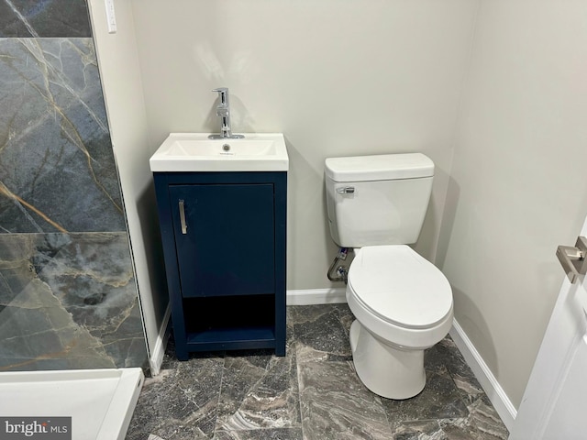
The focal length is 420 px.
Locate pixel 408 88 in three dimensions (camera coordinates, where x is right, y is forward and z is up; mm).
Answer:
(479, 1755, 548)

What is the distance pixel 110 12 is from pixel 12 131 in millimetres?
476

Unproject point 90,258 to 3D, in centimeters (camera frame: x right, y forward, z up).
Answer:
(-71, 147, -13)

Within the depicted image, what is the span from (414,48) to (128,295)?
146 cm

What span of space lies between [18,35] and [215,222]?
80 cm

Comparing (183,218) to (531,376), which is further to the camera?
(183,218)

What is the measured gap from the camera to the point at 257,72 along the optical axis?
1683 millimetres

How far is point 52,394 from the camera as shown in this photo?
1601mm

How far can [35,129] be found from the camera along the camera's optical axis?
4.22ft

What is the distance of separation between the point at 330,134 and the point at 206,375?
1139 mm

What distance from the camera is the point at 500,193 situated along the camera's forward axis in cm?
153

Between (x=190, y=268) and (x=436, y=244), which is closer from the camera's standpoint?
(x=190, y=268)

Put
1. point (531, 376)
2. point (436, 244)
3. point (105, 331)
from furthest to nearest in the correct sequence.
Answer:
point (436, 244)
point (105, 331)
point (531, 376)

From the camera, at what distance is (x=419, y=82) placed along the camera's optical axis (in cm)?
175

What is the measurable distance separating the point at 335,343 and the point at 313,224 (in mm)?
555

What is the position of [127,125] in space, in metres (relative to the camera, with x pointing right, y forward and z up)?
(-0.58, 1.48, 0.33)

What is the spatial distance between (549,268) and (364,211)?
0.69 metres

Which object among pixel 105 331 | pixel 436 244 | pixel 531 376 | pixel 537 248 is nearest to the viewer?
pixel 531 376

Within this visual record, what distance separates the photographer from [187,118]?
1.75m

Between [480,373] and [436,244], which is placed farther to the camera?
[436,244]

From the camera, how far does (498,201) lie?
5.04ft

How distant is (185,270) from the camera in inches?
63.3

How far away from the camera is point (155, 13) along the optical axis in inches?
61.6
